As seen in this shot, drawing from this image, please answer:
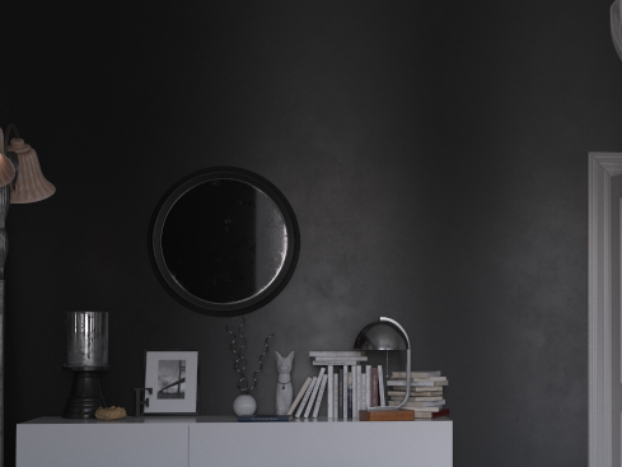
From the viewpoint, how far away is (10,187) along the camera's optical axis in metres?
5.93

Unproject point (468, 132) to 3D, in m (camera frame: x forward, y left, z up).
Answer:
(7.09, -0.99, 0.63)

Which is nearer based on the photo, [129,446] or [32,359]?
[129,446]

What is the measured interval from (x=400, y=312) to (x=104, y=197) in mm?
1932

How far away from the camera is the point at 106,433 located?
20.7ft

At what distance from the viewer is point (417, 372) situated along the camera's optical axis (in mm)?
6600

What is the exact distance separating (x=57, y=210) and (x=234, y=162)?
3.62 ft

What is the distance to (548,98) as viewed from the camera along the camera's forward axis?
7107 mm

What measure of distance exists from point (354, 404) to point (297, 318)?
2.28ft

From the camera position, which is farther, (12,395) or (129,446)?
(12,395)

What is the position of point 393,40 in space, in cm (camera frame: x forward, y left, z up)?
(715, -52, 121)

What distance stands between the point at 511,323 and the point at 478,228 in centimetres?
64

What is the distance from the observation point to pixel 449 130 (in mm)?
7097

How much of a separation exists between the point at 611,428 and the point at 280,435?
2154mm

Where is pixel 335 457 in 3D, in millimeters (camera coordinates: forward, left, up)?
(6277, -133, -1253)

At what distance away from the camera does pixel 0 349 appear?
5543mm

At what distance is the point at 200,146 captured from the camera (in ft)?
23.3

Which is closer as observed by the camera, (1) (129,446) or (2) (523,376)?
(1) (129,446)

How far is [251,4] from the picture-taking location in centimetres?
718

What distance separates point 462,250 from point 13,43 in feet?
9.86

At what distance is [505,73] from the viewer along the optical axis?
23.4ft
